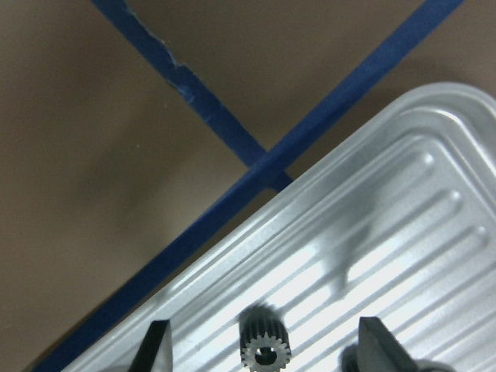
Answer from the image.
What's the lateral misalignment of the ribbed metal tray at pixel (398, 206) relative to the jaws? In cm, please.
Right: 5.4cm
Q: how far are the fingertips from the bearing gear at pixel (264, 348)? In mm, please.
Approx. 7mm
